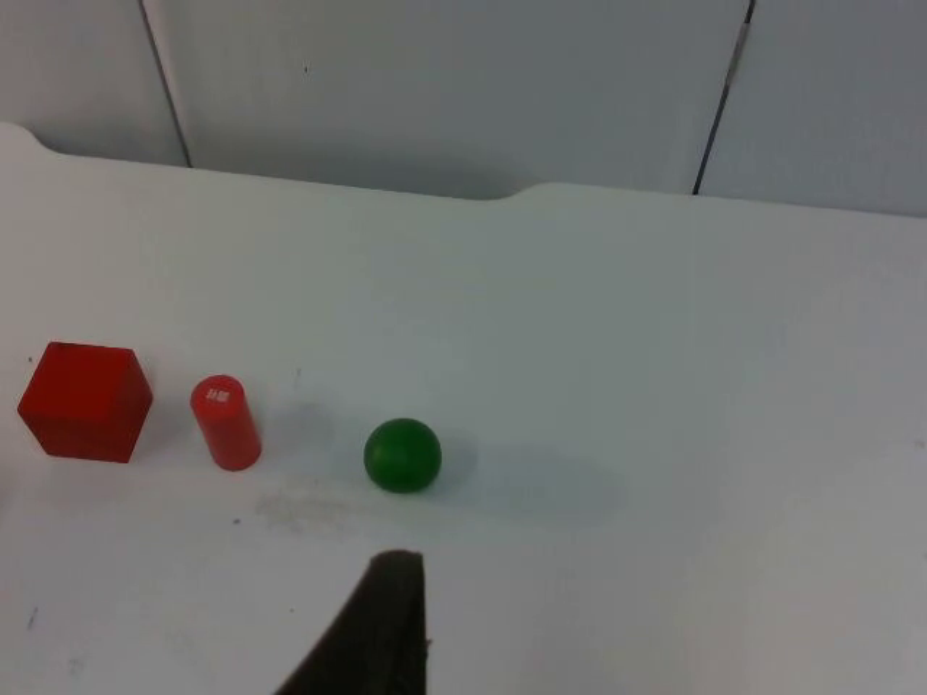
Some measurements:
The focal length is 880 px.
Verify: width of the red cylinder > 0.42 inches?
Yes.

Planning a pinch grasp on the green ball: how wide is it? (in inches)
1.7

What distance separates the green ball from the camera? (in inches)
19.4

